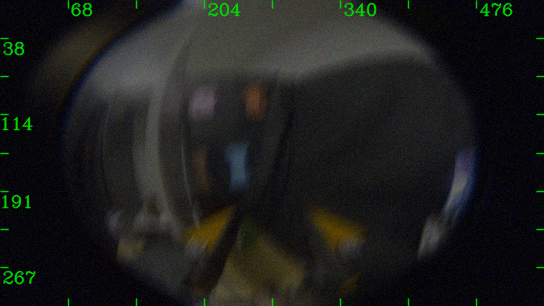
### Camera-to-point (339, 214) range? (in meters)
About 0.773 m.

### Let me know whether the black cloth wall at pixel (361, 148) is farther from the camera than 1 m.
No.

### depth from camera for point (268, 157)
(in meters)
About 1.002 m.

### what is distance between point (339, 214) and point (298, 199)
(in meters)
About 0.350 m.

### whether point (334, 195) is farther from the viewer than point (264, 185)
No.

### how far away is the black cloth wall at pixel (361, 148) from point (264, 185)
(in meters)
About 0.728 m.

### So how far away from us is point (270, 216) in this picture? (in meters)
About 1.133 m.

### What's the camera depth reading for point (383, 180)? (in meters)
About 0.570 m.

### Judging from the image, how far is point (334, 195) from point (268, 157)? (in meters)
About 0.542 m.

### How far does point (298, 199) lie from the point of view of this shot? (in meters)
About 1.023 m.

